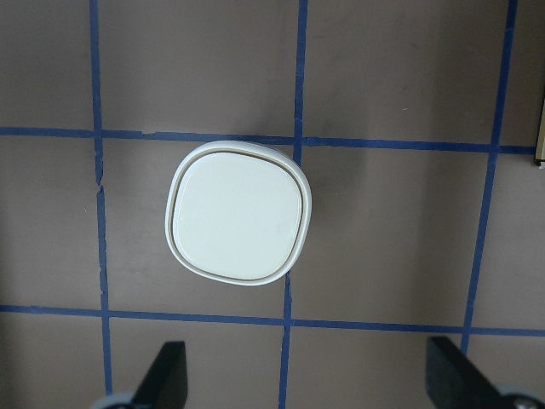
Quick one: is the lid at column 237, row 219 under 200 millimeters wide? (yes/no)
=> yes
